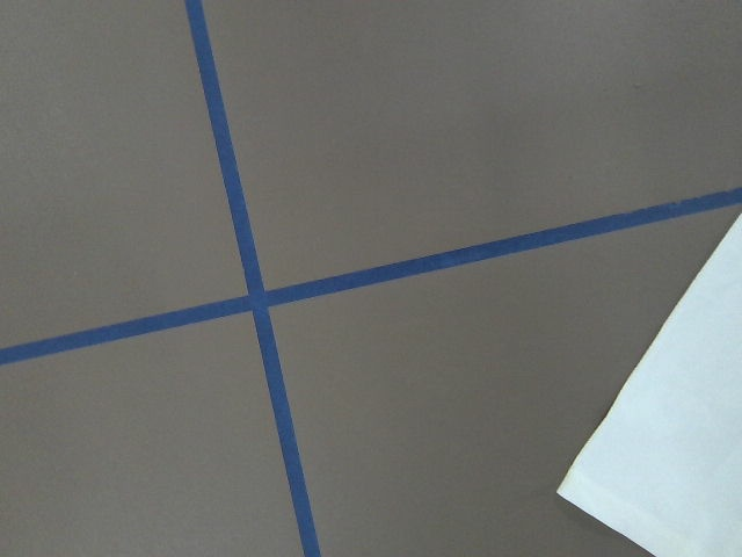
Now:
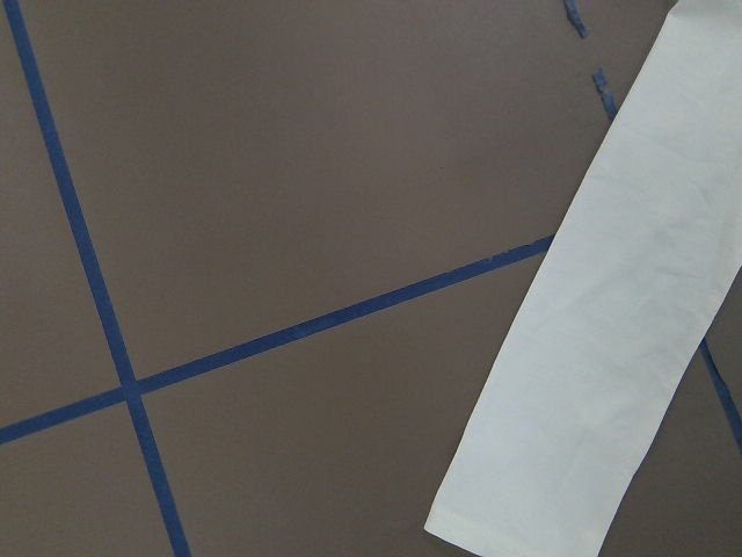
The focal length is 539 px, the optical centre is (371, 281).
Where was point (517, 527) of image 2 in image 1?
[662, 506]
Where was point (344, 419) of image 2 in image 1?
[485, 363]
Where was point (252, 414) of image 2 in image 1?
[385, 344]
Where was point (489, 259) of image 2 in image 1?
[678, 202]
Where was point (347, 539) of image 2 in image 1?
[472, 490]
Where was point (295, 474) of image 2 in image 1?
[424, 413]
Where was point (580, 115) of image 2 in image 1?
out of view
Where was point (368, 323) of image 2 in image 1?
[525, 259]
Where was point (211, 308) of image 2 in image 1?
[352, 220]
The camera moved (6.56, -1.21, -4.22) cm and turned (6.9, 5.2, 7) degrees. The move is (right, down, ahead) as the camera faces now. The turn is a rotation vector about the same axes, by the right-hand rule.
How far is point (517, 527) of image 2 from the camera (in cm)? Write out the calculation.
In image 1: (662, 506)
Lens distortion: small
Corrected for the turn = (662, 506) rotated by (-6.9, -5.2, -7) degrees = (644, 538)
Parallax in x = 644 - 517 = 127 px
Pixels from centre = 644 - 371 = 273 px
Depth = (focal length * move right - pixels from centre * move ahead) / parallax = (539 * 6.56 - 273 * (-4.22)) / 127 = (3535.84 - (-1152.06)) / 127 = 4687.9 / 127 = 36.9 cm
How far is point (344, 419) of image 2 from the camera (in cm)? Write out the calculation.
In image 1: (485, 363)
Lens distortion: small
Corrected for the turn = (485, 363) rotated by (-6.9, -5.2, -7) degrees = (450, 417)
Parallax in x = 450 - 344 = 106 px
Pixels from centre = 450 - 371 = 79 px
Depth = (focal length * move right - pixels from centre * move ahead) / parallax = (539 * 6.56 - 79 * (-4.22)) / 106 = (3535.84 - (-333.38)) / 106 = 3869.22 / 106 = 36.5 cm
